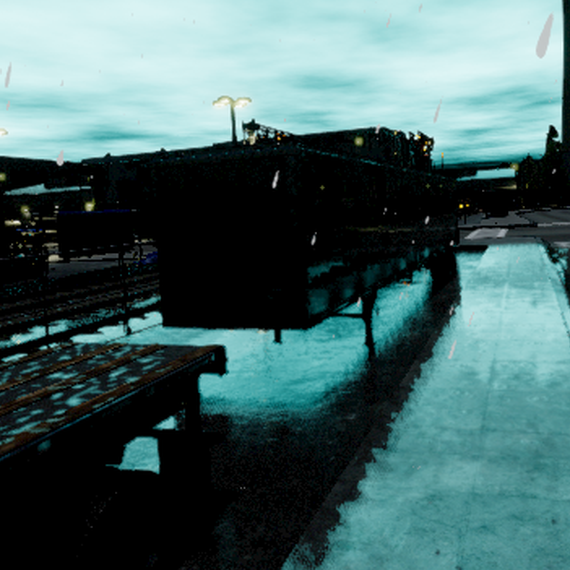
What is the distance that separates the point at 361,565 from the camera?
3.90m

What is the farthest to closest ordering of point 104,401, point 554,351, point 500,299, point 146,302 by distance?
point 146,302
point 500,299
point 554,351
point 104,401

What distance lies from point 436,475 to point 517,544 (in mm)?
1144

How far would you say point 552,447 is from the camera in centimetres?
506

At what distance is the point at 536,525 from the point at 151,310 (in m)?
12.4

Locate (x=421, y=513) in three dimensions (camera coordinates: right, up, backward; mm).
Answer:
(1144, -1855, -4363)

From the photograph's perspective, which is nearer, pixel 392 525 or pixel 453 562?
pixel 453 562

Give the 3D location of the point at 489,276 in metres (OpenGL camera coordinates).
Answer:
(6.69, 0.24, -16.14)

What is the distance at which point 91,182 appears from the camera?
7049 cm

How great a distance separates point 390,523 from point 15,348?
946cm

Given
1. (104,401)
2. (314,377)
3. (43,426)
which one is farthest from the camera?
(314,377)

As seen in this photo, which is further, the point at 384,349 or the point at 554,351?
the point at 384,349

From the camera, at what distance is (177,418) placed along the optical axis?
851 cm

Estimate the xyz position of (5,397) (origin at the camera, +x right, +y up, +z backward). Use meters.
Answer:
(-2.21, -0.87, -4.88)

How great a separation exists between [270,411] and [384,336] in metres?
4.42

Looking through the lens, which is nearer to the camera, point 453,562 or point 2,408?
point 453,562

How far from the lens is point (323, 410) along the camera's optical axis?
318 inches

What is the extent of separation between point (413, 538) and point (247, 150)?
5.86 m

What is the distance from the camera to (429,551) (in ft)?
12.8

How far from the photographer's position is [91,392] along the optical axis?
15.6 feet

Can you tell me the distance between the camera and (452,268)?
780 inches

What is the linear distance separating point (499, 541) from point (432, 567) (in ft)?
1.86

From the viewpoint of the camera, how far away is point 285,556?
194 inches
